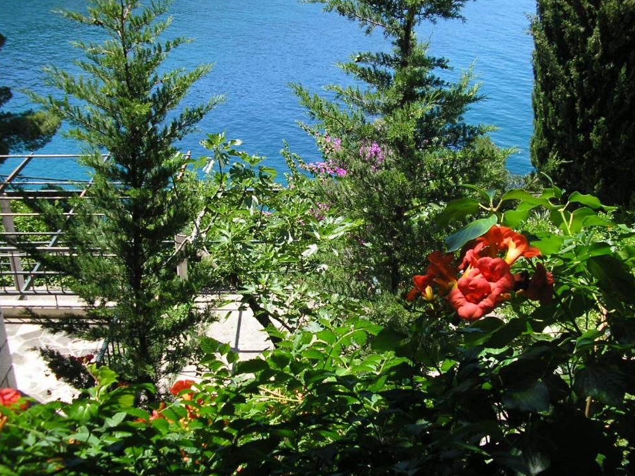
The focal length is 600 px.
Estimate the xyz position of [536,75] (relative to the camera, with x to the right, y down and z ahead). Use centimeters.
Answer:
(230, -171, 636)

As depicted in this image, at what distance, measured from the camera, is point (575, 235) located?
3.34 feet

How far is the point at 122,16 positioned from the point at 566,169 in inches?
193

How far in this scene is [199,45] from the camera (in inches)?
767

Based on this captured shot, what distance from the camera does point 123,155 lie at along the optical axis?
2.51 meters

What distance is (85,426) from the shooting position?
821 mm

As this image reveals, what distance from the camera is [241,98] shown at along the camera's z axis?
16.5 m

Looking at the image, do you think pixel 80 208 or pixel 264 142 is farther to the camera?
pixel 264 142

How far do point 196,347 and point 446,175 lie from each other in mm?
1304

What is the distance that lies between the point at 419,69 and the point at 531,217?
2746mm

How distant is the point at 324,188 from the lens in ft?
8.78

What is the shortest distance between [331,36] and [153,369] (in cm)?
2004

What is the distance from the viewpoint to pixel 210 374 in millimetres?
1202

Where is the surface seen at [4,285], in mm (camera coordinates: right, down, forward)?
(-3393, 519, 6511)

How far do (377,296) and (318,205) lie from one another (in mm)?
970

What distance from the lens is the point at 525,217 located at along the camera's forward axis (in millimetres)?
964

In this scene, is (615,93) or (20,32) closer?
(615,93)

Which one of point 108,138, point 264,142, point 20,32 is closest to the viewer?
point 108,138

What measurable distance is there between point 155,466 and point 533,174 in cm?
318

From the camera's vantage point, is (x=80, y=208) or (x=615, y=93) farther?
(x=615, y=93)

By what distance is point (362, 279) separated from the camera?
264cm

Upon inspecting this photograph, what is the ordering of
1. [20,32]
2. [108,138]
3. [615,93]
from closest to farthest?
[108,138], [615,93], [20,32]

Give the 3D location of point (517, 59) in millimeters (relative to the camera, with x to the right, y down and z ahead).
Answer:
(6586, -5902, 19914)
